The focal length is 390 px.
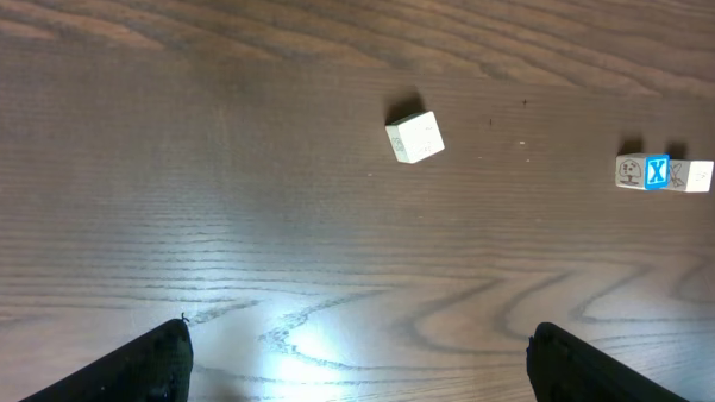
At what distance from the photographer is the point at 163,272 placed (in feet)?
0.91

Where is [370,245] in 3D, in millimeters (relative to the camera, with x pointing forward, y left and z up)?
(318, -11, -37)

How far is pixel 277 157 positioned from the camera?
0.944 ft

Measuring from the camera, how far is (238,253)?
0.29 metres

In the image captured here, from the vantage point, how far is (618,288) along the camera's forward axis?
40.3cm

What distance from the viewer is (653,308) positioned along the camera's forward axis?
42.3cm

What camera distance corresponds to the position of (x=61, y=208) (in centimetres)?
25.4

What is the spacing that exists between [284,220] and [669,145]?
397mm

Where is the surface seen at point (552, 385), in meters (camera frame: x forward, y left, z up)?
(0.084, -0.043, -0.041)

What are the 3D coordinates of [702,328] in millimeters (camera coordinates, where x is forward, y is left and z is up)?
(452, -413, -153)

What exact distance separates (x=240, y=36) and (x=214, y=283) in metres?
0.18

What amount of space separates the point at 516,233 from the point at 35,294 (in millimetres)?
379

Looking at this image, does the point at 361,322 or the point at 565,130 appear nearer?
the point at 361,322

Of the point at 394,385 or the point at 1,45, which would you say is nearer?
the point at 1,45

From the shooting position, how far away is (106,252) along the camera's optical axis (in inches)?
10.43

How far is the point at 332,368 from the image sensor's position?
32.6cm

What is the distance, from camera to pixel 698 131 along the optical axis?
402mm

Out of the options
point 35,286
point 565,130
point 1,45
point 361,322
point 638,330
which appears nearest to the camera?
point 1,45

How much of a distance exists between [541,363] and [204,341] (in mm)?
268

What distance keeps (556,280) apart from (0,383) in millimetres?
455

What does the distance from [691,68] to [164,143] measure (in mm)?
496

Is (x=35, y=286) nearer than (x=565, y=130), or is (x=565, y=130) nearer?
(x=35, y=286)

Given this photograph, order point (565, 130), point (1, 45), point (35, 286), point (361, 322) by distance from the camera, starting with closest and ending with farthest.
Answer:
point (1, 45) → point (35, 286) → point (361, 322) → point (565, 130)
